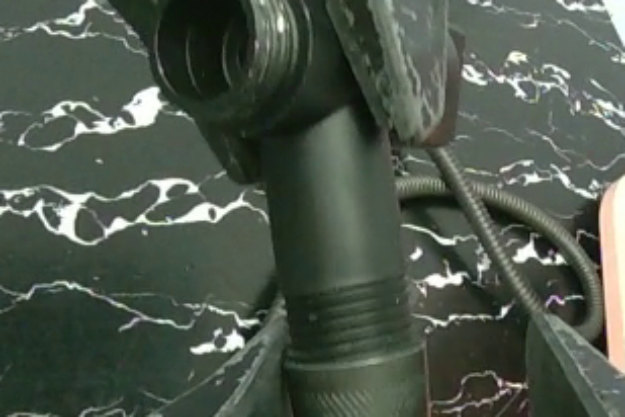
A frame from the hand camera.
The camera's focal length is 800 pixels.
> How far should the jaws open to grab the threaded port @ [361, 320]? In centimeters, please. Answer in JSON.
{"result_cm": 1.0}
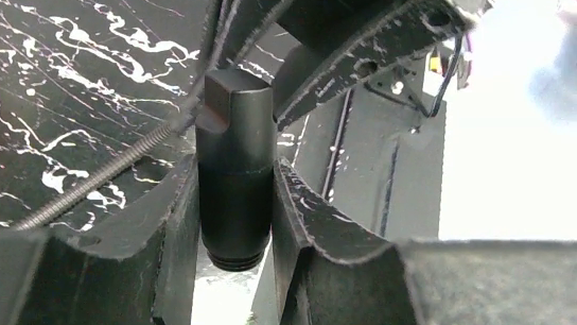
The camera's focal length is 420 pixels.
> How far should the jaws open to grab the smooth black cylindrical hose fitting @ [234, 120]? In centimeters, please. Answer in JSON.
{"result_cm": 2.3}
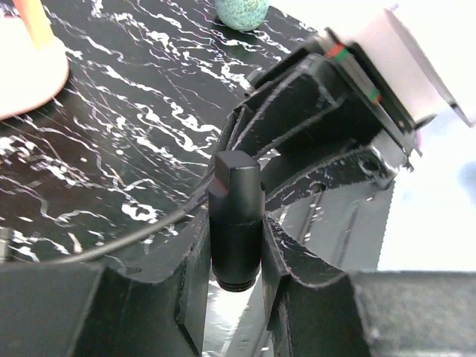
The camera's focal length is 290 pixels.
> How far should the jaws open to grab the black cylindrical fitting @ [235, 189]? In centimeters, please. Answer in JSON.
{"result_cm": 2.3}
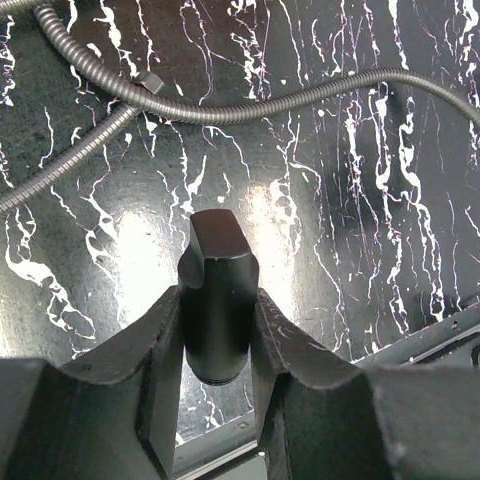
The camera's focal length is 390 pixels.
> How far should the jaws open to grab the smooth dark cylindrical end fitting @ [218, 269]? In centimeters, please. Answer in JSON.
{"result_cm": 2.3}
